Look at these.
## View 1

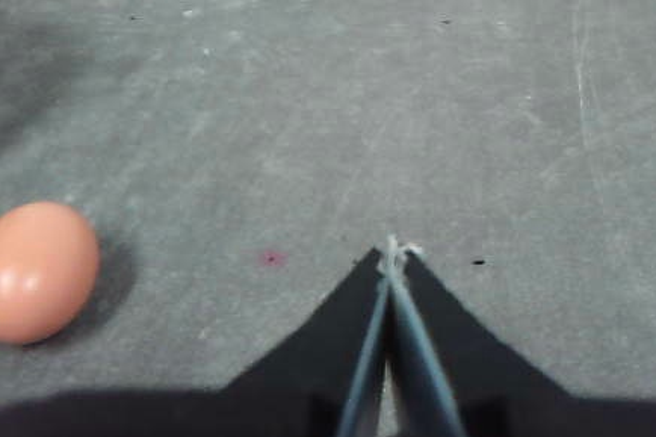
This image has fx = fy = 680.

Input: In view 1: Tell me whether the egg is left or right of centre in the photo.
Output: left
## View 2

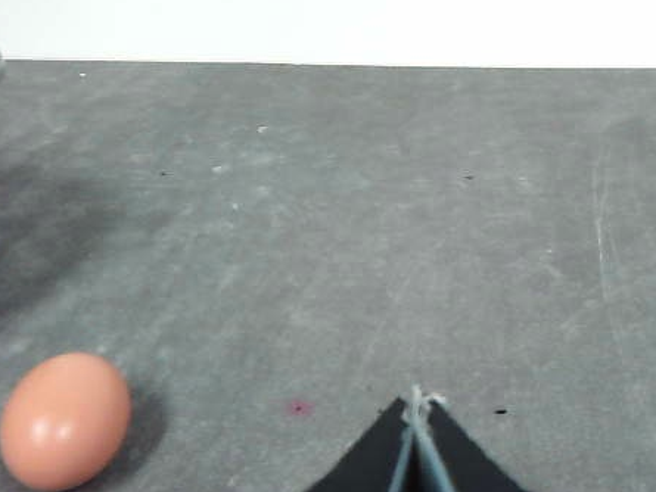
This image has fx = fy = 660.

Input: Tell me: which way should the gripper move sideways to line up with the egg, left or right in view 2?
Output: left
